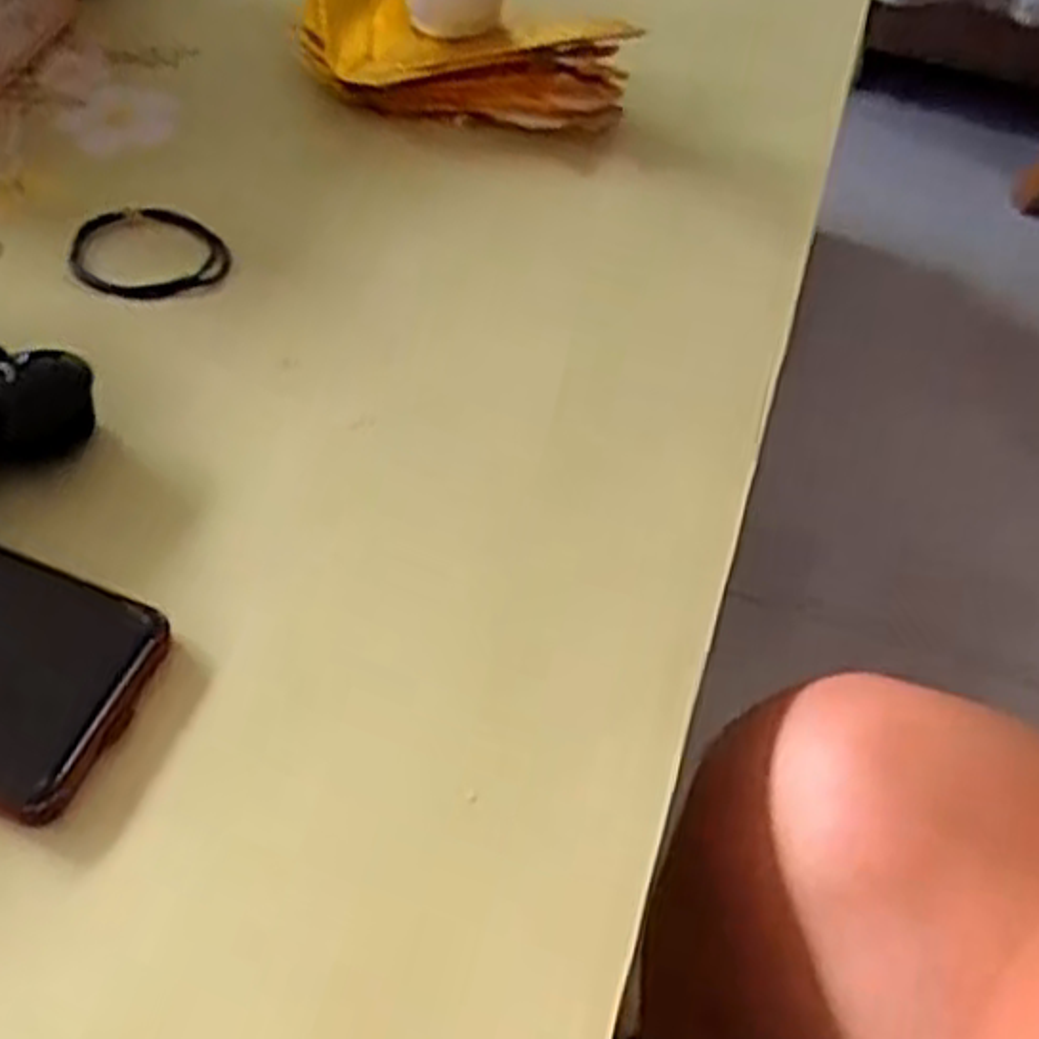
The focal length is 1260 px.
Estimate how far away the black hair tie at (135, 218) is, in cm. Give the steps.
Edges: (68, 254), (231, 255)
Actual span ~ 6.8 cm
Span in the image = sqrt((231 - 68)**2 + (255 - 254)**2) = 163 px
Depth = focal length * actual span / span in the image = 1260 * 6.8 / 163 = 52.6 cm
